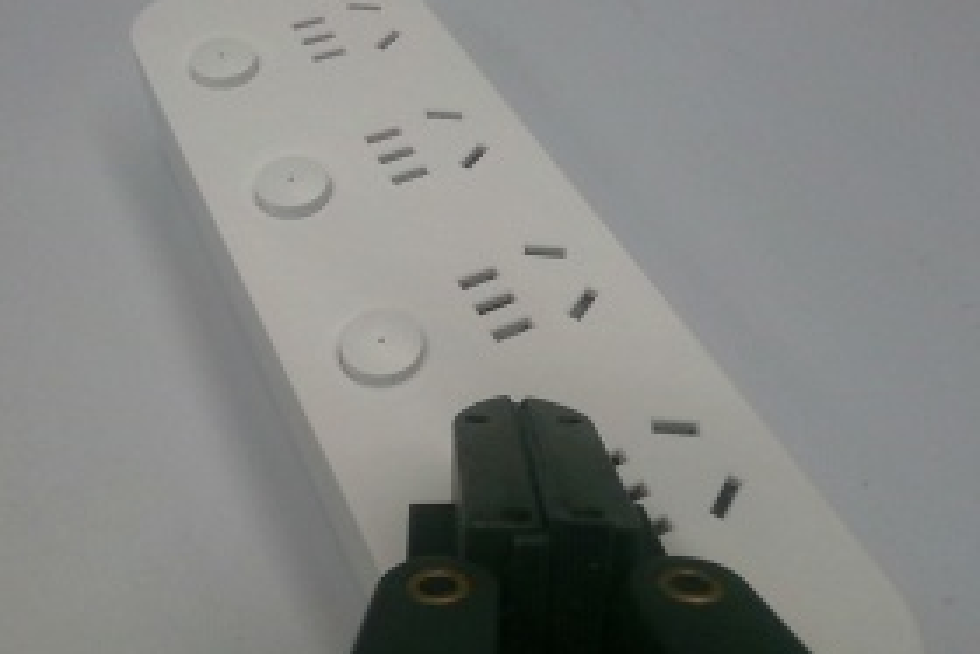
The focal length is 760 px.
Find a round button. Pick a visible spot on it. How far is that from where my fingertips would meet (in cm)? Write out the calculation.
Where the fingertips would meet: at (493, 460), depth ≈ 11.2 cm
Round button: at (379, 337), depth ≈ 12.9 cm
Forward = object depth - fingertip depth = 12.9 - 11.2 = 1.7 cm
Right of the fingertips ≈ -1.8 cm
Down from the fingertips ≈ -2.0 cm
Total distance = √(forward² + right² + down²) = √(1.7² + (-1.8)² + (-2.0)²) = 3.2 cm
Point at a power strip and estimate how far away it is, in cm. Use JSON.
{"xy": [442, 288], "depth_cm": 13.7}
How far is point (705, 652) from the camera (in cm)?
6.1
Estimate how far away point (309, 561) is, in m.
0.144
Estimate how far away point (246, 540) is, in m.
0.146
